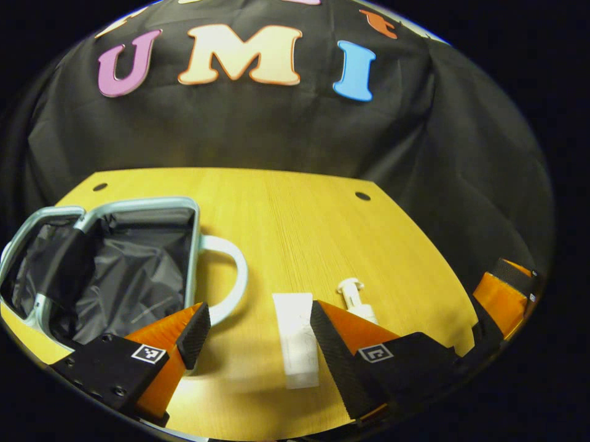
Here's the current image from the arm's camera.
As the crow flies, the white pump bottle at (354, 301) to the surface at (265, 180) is 451 mm.
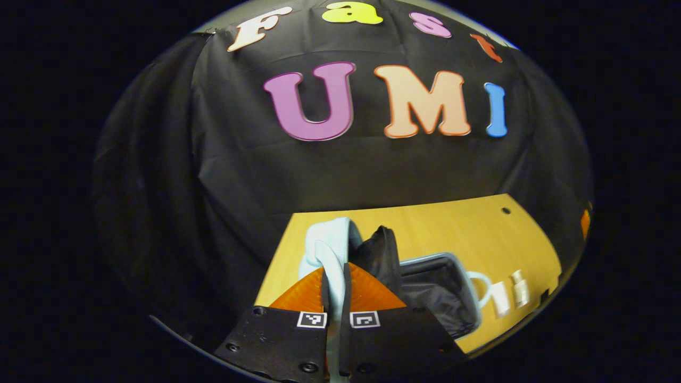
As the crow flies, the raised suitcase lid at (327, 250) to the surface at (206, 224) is 700 mm.
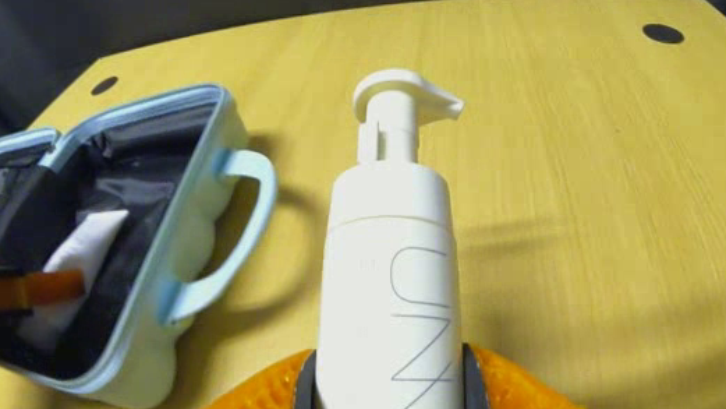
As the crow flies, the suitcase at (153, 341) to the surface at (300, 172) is 229 mm.
